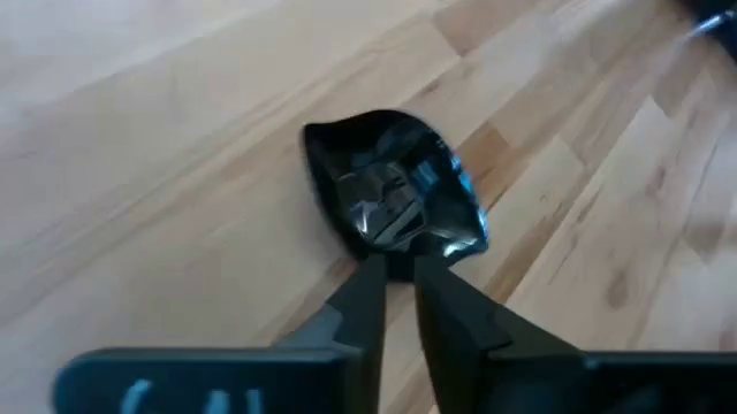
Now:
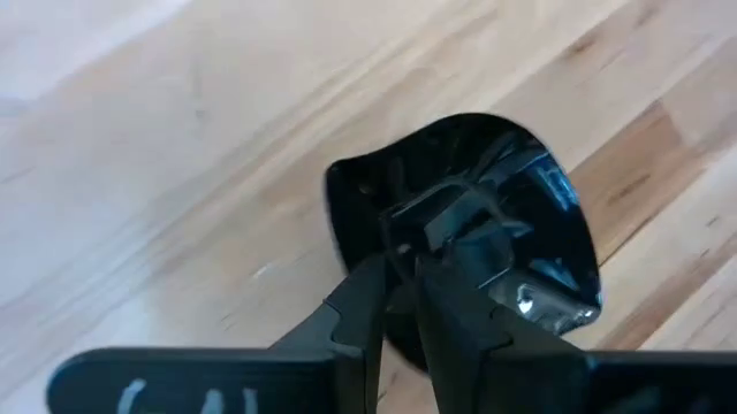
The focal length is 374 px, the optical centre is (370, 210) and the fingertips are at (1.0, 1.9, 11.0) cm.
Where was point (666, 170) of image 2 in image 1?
[504, 164]
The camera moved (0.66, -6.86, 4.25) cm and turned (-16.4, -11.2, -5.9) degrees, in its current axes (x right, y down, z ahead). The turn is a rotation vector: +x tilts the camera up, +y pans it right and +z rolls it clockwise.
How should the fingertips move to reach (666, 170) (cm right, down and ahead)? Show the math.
Match in image 1: (504, 164)
Lens distortion: small
Corrected for the turn = (504, 164) rotated by (16.4, 11.2, 5.9) degrees = (621, 58)
Parallax in y = 58 − 170 = -112 px
Pixels from centre = 58 − 210 = -152 px
Depth = (focal length × move down − pixels from centre × move ahead) / parallax = (374 × (-6.86) − (-152) × 4.25) / (-112) = (-2565.64 − (-646)) / (-112) = -1919.64 / (-112) = 17.1 cm
Right of the camera ≈ 13.7 cm
Down from the camera ≈ -1.8 cm
From the fingertips = (right, down, depth) − fingertips = (13.7, -1.8, 17.1) − (1.0, 1.9, 11.0) = (12.7, -3.7, 6.1) cm
Between the fingers? no
